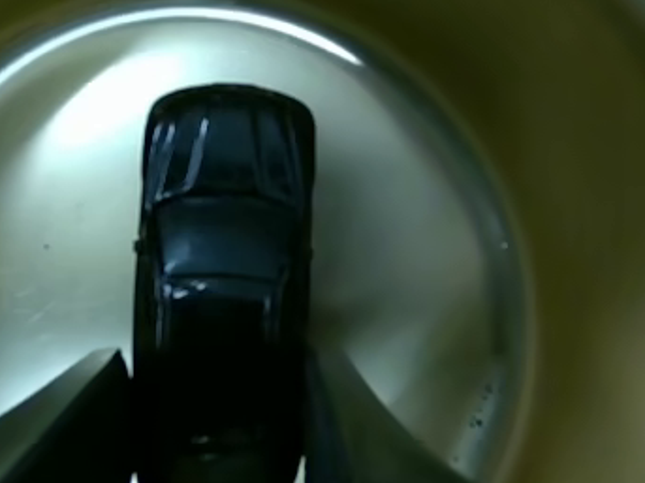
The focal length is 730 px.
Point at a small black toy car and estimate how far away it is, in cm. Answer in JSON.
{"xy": [224, 288], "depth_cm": 10.3}
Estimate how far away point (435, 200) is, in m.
0.137
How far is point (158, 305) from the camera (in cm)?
10.3
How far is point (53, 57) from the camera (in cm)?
13.8
